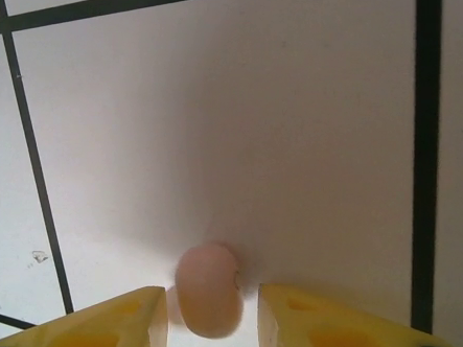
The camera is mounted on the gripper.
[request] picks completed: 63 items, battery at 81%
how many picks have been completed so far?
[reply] 63 items have been picked so far.
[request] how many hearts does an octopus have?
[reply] three hearts
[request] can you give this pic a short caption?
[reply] gripper over a pale tiled surface
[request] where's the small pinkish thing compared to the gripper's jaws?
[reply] it's between the two jaws, near the bottom of the picture.
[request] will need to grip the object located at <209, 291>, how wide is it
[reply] ~0.6 inches
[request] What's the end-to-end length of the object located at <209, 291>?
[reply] ~0.9 inches
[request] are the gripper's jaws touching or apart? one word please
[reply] apart
